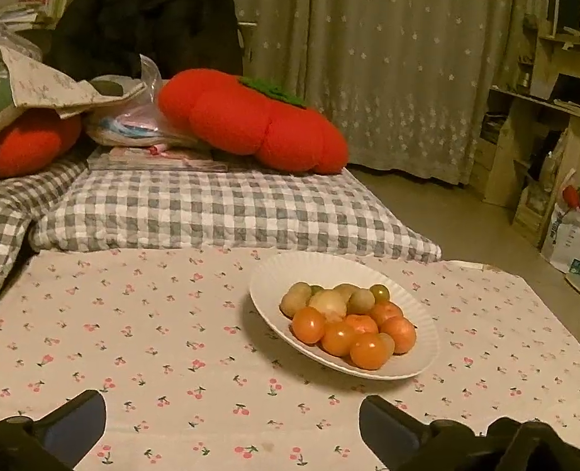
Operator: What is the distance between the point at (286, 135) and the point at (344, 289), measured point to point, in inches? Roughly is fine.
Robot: Approx. 13 in
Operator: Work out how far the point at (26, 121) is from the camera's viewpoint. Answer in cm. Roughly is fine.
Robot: Approx. 58 cm
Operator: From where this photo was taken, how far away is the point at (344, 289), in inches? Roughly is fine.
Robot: Approx. 17 in
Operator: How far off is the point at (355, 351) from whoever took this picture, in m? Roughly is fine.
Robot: Approx. 0.35 m
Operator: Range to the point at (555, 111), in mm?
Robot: Approx. 1776 mm
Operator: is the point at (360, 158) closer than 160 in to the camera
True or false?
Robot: True
